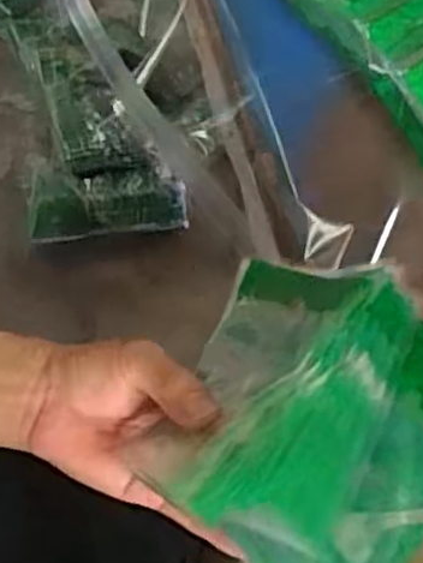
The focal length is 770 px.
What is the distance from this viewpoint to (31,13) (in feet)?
4.559

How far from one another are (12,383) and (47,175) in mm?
831

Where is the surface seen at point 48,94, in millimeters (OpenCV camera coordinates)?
(-276, -318, 1270)

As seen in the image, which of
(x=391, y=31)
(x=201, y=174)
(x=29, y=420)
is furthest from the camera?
(x=201, y=174)

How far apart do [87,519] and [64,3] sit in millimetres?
1104

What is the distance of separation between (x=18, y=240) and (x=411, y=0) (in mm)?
881

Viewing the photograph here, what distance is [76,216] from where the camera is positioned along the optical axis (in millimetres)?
1230

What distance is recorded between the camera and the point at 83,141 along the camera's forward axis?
4.052 ft

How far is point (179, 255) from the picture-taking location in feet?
4.005

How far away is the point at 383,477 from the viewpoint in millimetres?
384

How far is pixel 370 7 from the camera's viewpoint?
49.8cm

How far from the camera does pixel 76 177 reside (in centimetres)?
122.4

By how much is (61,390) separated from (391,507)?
179mm

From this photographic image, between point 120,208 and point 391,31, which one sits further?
point 120,208

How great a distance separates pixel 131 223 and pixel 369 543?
90.5cm

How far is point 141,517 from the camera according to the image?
0.560m

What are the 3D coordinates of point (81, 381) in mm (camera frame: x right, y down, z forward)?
(-70, 51, 428)

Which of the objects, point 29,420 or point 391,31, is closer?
point 29,420

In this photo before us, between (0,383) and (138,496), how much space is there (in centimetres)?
9.7

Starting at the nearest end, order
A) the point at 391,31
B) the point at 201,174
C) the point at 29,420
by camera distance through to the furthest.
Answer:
1. the point at 29,420
2. the point at 391,31
3. the point at 201,174

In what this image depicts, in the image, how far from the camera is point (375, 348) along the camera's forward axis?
395 millimetres

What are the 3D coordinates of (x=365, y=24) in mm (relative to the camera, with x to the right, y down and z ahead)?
(103, -172, 495)

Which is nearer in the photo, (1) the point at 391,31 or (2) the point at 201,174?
(1) the point at 391,31
